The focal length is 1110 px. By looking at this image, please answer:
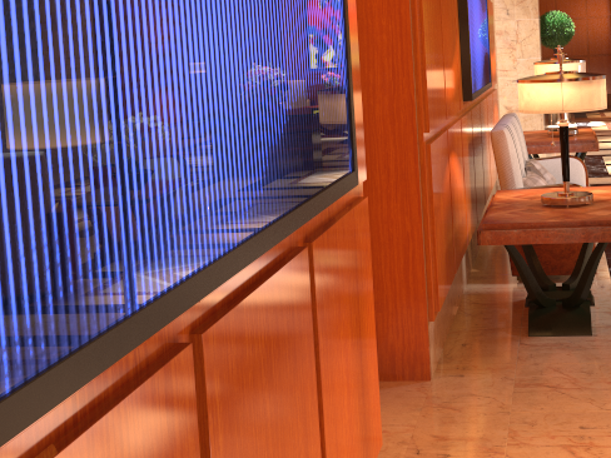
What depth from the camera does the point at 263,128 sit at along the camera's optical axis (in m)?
1.96

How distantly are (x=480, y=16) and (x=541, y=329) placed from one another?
2.82m

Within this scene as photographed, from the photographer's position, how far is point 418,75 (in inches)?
188

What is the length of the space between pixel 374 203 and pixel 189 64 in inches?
131

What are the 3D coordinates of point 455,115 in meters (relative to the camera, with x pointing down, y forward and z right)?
(-0.64, 6.25, 0.85)

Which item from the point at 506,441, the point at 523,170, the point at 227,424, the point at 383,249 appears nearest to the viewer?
the point at 227,424

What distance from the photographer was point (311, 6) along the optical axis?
236 centimetres

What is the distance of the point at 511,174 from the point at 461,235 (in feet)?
2.75

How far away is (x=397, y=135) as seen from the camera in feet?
15.7

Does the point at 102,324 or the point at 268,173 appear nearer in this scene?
the point at 102,324

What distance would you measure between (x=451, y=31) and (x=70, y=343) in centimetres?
506

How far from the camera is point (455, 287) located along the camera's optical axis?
6.14 m

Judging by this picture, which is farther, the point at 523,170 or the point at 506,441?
the point at 523,170

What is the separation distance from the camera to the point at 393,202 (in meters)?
4.85

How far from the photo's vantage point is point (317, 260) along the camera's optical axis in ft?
8.49

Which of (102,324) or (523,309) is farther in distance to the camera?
(523,309)

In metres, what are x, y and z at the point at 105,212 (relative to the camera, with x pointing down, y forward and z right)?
(-0.02, 1.29, -0.23)

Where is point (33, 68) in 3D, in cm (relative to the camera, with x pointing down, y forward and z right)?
(-16, 112, -27)

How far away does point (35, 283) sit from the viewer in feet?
3.68

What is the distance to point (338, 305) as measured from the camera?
111 inches

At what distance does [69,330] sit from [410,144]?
12.1 ft

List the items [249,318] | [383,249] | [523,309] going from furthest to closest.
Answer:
1. [523,309]
2. [383,249]
3. [249,318]

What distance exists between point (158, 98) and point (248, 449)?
793mm
